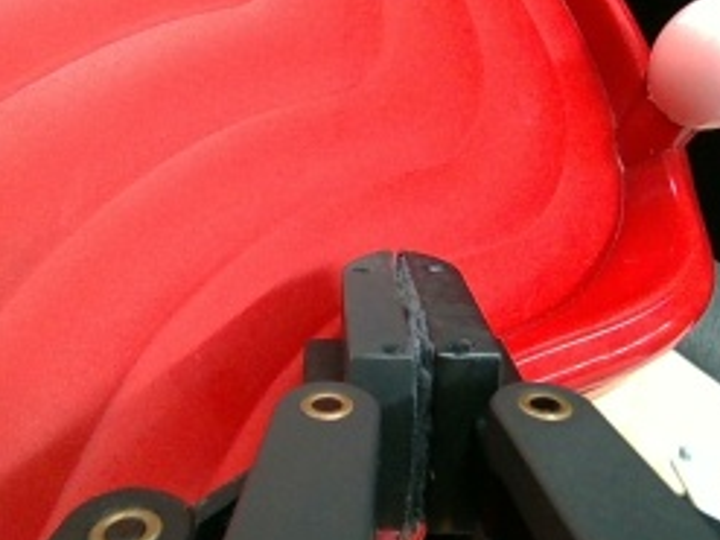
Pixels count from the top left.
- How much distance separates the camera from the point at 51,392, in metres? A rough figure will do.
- 0.09 m
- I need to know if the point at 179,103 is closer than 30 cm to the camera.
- yes
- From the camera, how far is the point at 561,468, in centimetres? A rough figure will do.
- 6 cm
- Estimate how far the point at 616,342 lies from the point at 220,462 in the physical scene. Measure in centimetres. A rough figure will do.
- 8 cm
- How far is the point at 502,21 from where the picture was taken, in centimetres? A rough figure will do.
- 16 cm
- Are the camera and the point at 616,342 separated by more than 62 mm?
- yes
